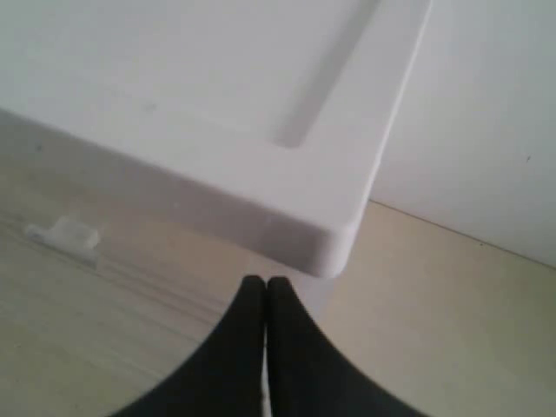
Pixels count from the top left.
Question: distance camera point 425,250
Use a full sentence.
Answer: Relative to the camera, point 425,250 sits at a depth of 38.4 cm.

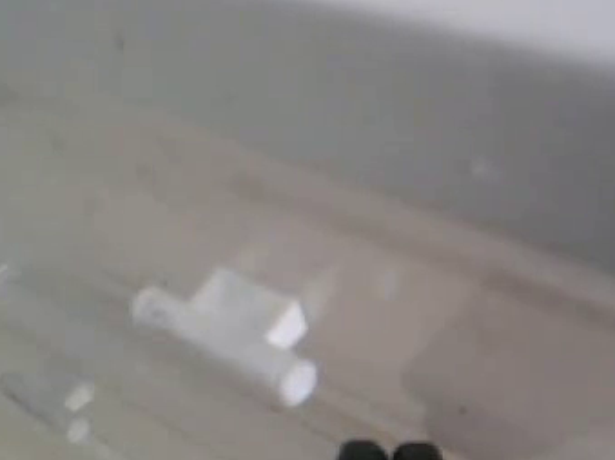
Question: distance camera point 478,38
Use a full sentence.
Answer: Relative to the camera, point 478,38 sits at a depth of 6.7 cm.

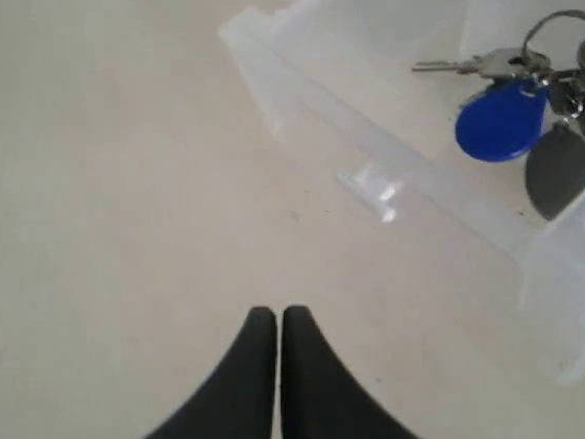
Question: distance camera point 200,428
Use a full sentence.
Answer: Relative to the camera, point 200,428 sits at a depth of 7.0 cm.

